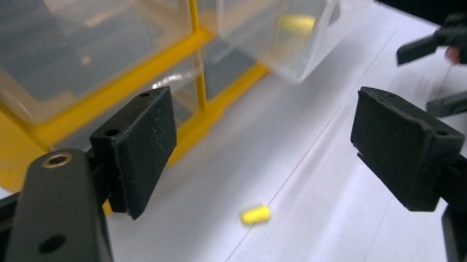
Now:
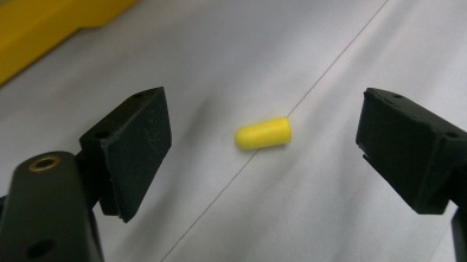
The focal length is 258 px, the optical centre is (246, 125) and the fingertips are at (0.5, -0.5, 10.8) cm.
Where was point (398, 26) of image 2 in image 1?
[326, 150]
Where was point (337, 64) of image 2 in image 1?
[293, 175]
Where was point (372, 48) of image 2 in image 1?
[312, 164]
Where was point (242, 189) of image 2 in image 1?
[247, 247]
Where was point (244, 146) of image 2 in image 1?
[246, 222]
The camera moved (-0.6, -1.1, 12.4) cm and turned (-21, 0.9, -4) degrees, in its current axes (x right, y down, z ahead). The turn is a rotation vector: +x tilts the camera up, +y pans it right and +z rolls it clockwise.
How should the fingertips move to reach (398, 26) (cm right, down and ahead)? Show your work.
Match in image 1: (326, 150)
Lens distortion: small
With the camera's turn undone = (326, 150) rotated by (21, -0.9, 4) degrees = (325, 59)
Shift in x = 325 - 398 = -73 px
Pixels from centre = 325 - 246 = 79 px
Depth = (focal length * move right - pixels from centre * move ahead) / shift = (258 * (-0.6) - 79 * 12.4) / (-73) = (-154.8 - 979.6) / (-73) = -1134.4 / (-73) = 15.5 cm
Right of the camera ≈ 9.2 cm
Down from the camera ≈ -6.1 cm
Offset = (right, down, depth) - fingertips = (9.2, -6.1, 15.5) - (0.5, -0.5, 10.8) = (8.7, -5.6, 4.7) cm
Would closing now pinch that exact spot? no
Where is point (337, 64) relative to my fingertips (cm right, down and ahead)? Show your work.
Match in image 1: (293, 175)
Lens distortion: small
With the camera's turn undone = (293, 175) rotated by (21, -0.9, 4) degrees = (288, 82)
Shift in x = 288 - 337 = -49 px
Pixels from centre = 288 - 246 = 42 px
Depth = (focal length * move right - pixels from centre * move ahead) / shift = (258 * (-0.6) - 42 * 12.4) / (-49) = (-154.8 - 520.8) / (-49) = -675.6 / (-49) = 13.8 cm
Right of the camera = (x - centre x) * depth / focal length = (337 - 246) * 13.8 / 258 = 4.9 cm
Down from the camera = (y - centre y) * depth / focal length = (64 - 125) * 13.8 / 258 = -3.3 cm
Offset = (right, down, depth) - fingertips = (4.9, -3.3, 13.8) - (0.5, -0.5, 10.8) = (4.4, -2.8, 3.0) cm
Would closing now pinch that exact spot? no
